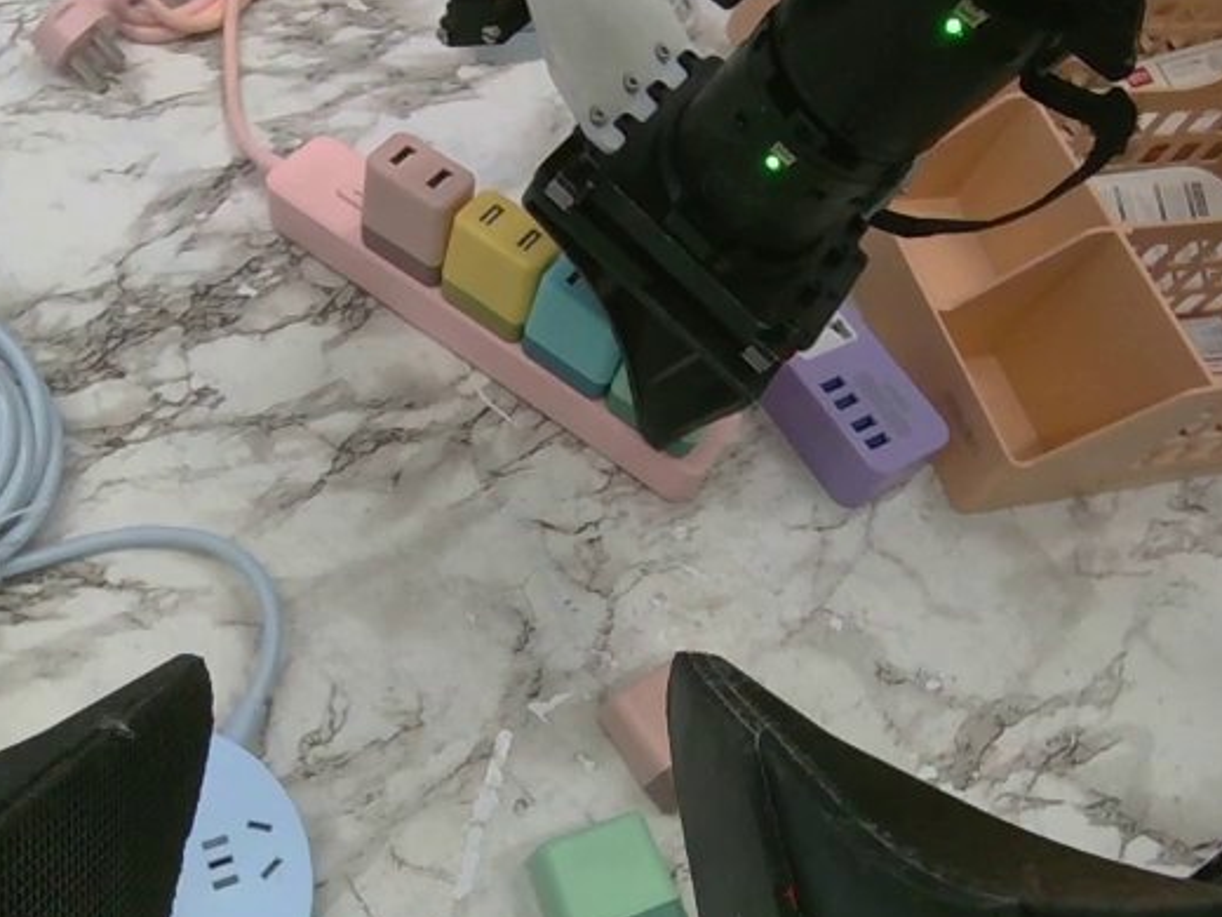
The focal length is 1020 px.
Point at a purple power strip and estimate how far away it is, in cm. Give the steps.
Location: (863, 429)
Edge pixels: (799, 452), (901, 372)
Apparent size = √((901 − 799)² + (452 − 372)²) = 130 px
Actual size ≈ 5.6 cm
Distance from the camera = focal length × actual size / apparent size = 1020 × 5.6 / 130 = 43.9 cm
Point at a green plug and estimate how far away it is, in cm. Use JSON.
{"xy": [614, 913], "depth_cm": 32.9}
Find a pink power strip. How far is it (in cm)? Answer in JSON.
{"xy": [316, 182], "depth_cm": 44.5}
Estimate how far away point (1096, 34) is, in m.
0.227
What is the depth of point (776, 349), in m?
0.314
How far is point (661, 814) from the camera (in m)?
0.373
